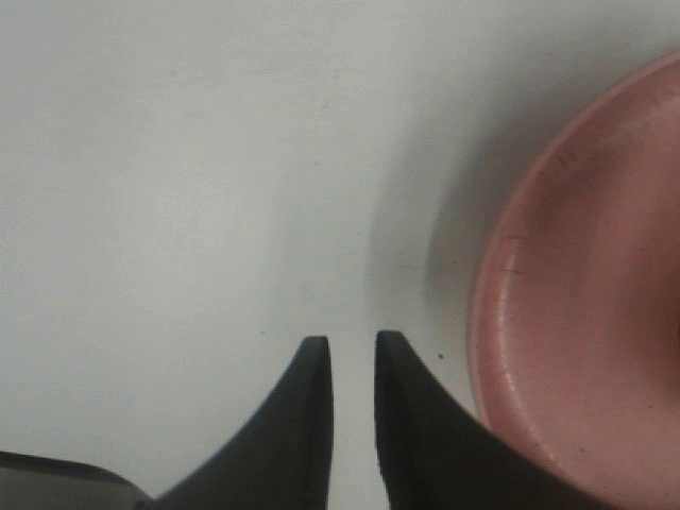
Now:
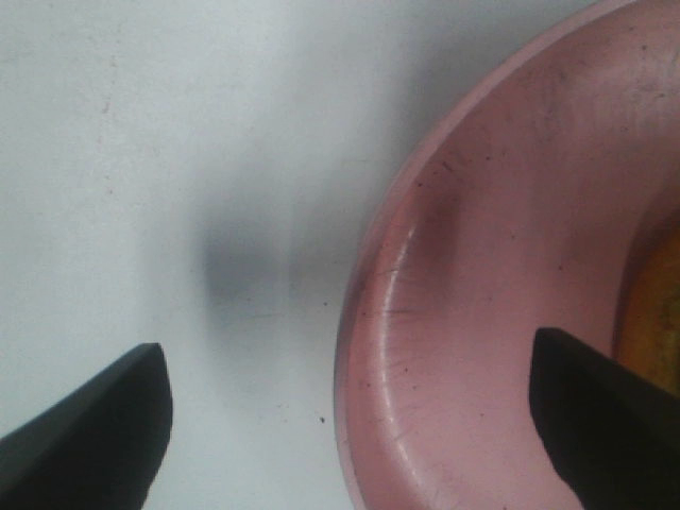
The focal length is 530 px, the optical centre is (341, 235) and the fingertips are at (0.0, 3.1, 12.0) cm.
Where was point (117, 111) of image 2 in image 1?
[332, 107]
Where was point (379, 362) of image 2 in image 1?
[499, 311]
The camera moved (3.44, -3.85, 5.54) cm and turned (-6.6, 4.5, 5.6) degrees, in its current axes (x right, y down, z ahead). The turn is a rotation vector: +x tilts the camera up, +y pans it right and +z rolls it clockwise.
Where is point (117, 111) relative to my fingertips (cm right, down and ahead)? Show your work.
Match in image 1: (332, 107)
Lens distortion: small
With the camera's turn undone = (332, 107) rotated by (6.6, -4.5, -5.6) degrees = (273, 43)
Disparity in x = 273 - 117 = 156 px
Pixels from centre = 273 - 341 = -68 px
Depth = (focal length * move right - pixels from centre * move ahead) / disparity = (530 * 3.44 - (-68) * 5.54) / 156 = (1823.2 - (-376.72)) / 156 = 2199.92 / 156 = 14.1 cm
Right of the camera = (x - centre x) * depth / focal length = (117 - 341) * 14.1 / 530 = -6.0 cm
Down from the camera = (y - centre y) * depth / focal length = (111 - 235) * 14.1 / 530 = -3.3 cm
Offset = (right, down, depth) - fingertips = (-6.0, -3.3, 14.1) - (0.0, 3.1, 12.0) = (-6.0, -6.4, 2.1) cm
If I closed now, would that point be between the fingertips? no
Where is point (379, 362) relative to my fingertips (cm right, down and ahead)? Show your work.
Match in image 1: (499, 311)
Lens distortion: small
With the camera's turn undone = (499, 311) rotated by (6.6, -4.5, -5.6) degrees = (457, 235)
Disparity in y = 235 - 362 = -127 px
Pixels from centre = 235 - 235 = 0 px
Depth = (focal length * move down - pixels from centre * move ahead) / disparity = (530 * (-3.85) - 0 * 5.54) / (-127) = (-2040.5 - 0) / (-127) = -2040.5 / (-127) = 16.1 cm
Right of the camera = (x - centre x) * depth / focal length = (379 - 341) * 16.1 / 530 = 1.2 cm
Down from the camera = (y - centre y) * depth / focal length = (362 - 235) * 16.1 / 530 = 3.9 cm
Offset = (right, down, depth) - fingertips = (1.2, 3.9, 16.1) - (0.0, 3.1, 12.0) = (1.2, 0.8, 4.1) cm
If I closed now, would that point be between the fingertips? no
